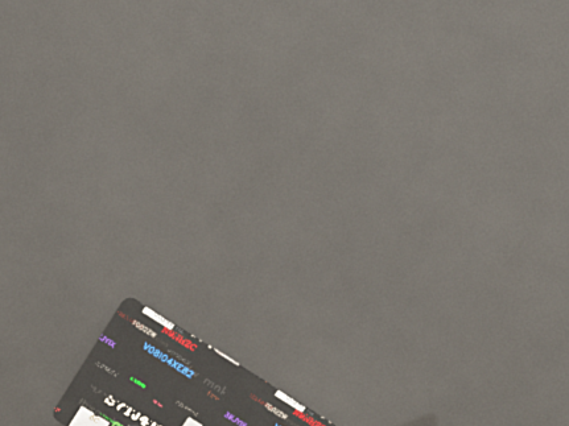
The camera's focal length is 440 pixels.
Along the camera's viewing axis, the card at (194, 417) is 0.152 m out.
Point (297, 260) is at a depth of 0.141 m.
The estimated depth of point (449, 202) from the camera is 0.134 m.
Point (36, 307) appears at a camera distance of 0.152 m.
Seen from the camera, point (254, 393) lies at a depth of 0.149 m.
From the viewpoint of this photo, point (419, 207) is 0.135 m away.
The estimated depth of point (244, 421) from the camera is 0.151 m.
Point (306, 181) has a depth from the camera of 0.137 m.
